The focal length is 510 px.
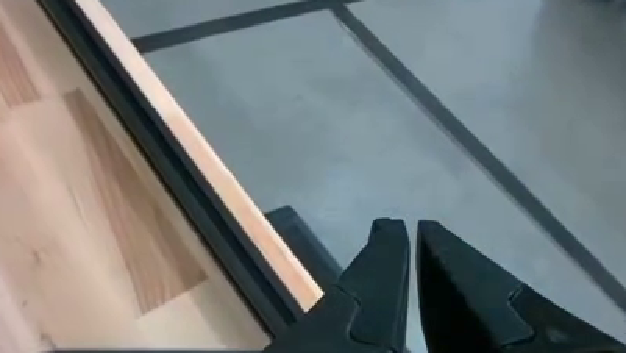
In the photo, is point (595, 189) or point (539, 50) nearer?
point (595, 189)

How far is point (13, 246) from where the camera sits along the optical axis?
0.301 m

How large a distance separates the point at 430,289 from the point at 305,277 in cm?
22.5

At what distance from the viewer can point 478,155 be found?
5.169 feet

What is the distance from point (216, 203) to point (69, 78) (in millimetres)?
154

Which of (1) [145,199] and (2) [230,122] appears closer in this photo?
(1) [145,199]

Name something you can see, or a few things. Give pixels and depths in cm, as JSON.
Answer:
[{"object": "black frame rail", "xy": [142, 102], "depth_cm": 35.7}]

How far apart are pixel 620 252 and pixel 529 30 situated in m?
1.057

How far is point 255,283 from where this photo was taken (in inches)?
11.48

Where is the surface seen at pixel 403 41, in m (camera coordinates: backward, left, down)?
(-1.849, -0.338, -0.501)

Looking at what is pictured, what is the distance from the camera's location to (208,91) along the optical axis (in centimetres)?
152.0

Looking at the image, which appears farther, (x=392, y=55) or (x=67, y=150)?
(x=392, y=55)

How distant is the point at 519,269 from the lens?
1344mm

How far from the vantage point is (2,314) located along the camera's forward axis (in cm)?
27.9

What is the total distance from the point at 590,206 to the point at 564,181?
0.113 m

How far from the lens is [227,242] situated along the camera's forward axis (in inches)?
11.95

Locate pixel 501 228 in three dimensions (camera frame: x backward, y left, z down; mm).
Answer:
(-1415, -544, 151)

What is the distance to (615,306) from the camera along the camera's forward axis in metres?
1.328
